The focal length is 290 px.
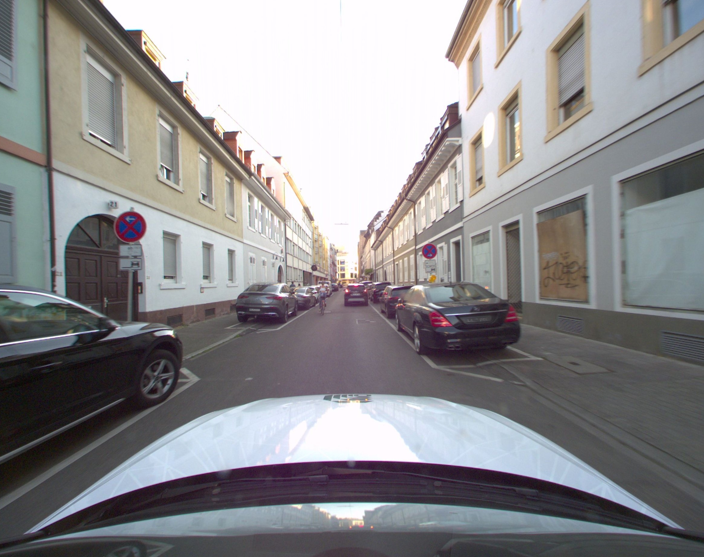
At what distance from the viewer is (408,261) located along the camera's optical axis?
26218 mm

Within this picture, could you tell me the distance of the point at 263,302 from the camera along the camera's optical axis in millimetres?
11336

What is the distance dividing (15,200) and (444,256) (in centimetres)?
1586

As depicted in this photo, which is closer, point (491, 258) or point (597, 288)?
point (597, 288)

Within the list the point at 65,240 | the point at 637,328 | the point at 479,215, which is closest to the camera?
the point at 637,328

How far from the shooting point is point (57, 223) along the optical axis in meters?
6.00

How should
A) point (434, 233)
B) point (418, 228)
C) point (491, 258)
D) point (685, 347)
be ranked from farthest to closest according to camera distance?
1. point (418, 228)
2. point (434, 233)
3. point (491, 258)
4. point (685, 347)

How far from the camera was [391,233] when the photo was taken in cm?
3588

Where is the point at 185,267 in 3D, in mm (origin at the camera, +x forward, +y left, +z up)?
(10908, 6374, 407)

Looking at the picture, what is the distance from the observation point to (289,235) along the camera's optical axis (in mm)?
30439

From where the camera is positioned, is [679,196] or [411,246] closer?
[679,196]

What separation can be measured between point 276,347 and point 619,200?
315 inches

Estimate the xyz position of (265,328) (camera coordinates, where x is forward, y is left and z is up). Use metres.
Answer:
(10.91, 3.31, -1.86)

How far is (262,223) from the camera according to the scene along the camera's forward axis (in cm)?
2191

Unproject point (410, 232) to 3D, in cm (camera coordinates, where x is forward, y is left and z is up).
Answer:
(2534, -492, 392)

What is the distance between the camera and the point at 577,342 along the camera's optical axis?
6396mm

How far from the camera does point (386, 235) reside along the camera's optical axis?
4013 centimetres

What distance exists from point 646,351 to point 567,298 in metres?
2.08

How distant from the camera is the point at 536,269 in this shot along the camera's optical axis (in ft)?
27.7

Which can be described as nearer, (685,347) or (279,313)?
(685,347)

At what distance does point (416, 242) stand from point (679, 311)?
18.4 m

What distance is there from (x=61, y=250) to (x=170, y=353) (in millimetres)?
4668

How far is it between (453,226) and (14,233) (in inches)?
587
